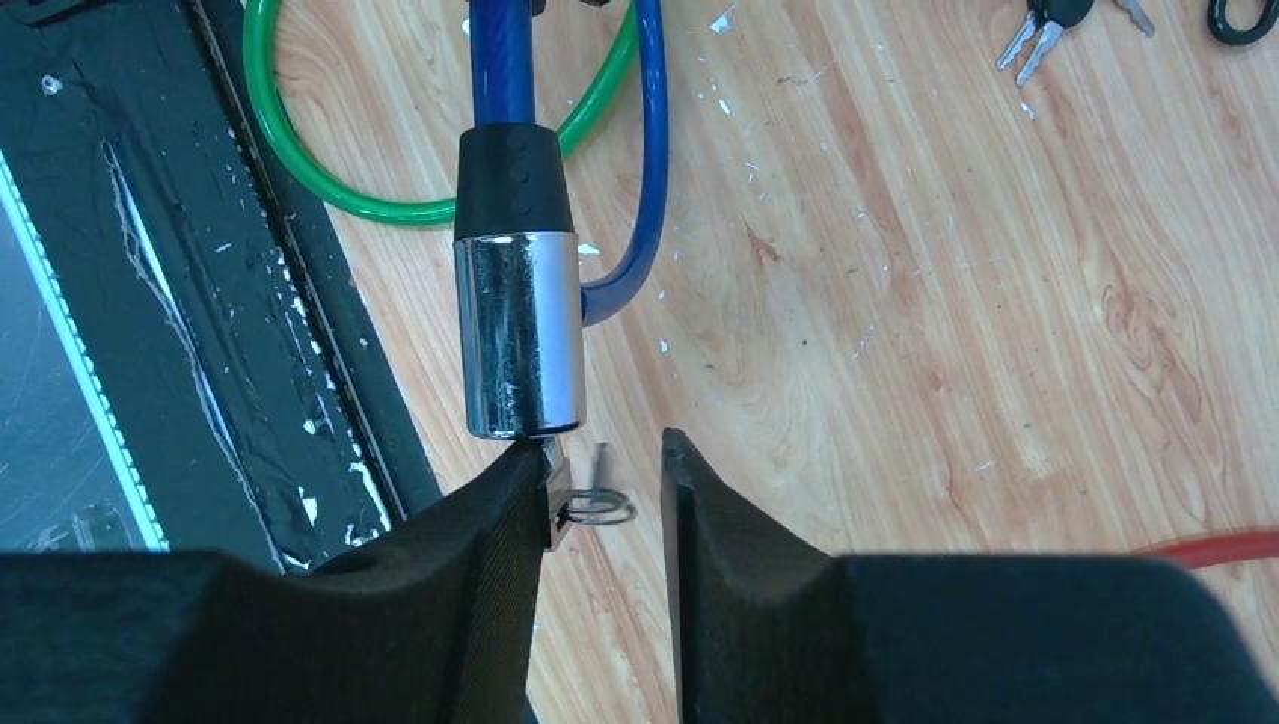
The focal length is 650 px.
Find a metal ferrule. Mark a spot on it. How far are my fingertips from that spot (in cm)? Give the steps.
Where the fingertips would meet: at (607, 443), depth: about 14.9 cm
Metal ferrule: at (518, 270), depth: about 12.3 cm
Forward = object depth - fingertip depth = 12.3 - 14.9 = -2.6 cm
Right of the fingertips: about -1.6 cm
Down from the fingertips: about -3.6 cm
Total distance = sqrt(forward^2 + right^2 + down^2) = sqrt((-2.6)^2 + (-1.6)^2 + (-3.6)^2) = 4.7 cm
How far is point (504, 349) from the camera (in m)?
0.124
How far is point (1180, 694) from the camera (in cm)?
2.9
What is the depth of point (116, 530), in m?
0.346
